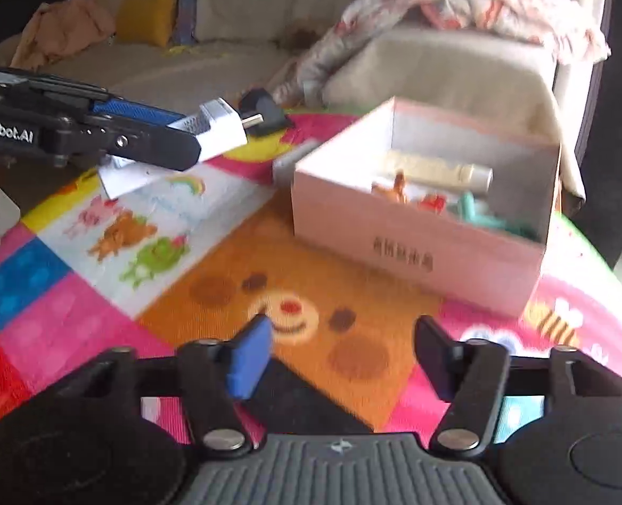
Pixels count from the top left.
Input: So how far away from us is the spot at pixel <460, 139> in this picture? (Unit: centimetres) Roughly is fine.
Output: 40
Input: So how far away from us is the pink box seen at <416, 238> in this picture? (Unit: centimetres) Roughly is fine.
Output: 27
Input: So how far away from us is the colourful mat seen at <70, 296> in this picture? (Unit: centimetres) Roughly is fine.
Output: 30
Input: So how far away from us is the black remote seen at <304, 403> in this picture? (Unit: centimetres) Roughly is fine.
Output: 23
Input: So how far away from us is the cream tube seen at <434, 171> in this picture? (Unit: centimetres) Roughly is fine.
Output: 39
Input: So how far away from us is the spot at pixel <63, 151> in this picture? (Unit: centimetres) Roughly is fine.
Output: 14
